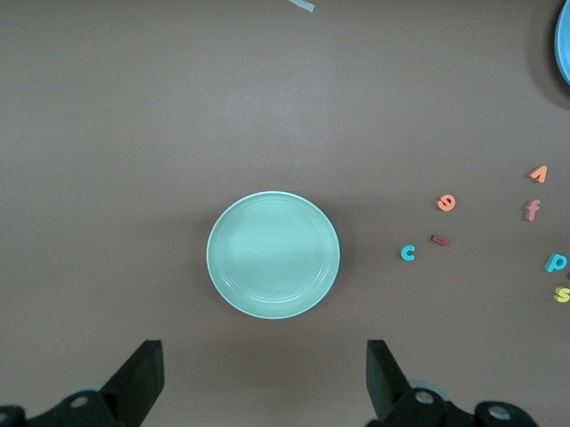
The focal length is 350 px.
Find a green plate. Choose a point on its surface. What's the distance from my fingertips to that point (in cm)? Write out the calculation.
Where the fingertips would meet: at (266, 347), depth ≈ 16.4 cm
Green plate: at (273, 249), depth ≈ 53.4 cm
Ahead = object depth - fingertip depth = 53.4 - 16.4 = 37.0 cm
Right of the fingertips ≈ -1.1 cm
Down from the fingertips ≈ -1.3 cm
Straight-line distance = √(ahead² + right² + down²) = √(37.0² + (-1.1)² + (-1.3)²) = 37.0 cm
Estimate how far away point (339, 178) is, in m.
0.52
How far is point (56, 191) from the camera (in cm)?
51.2
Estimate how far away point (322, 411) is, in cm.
59.2
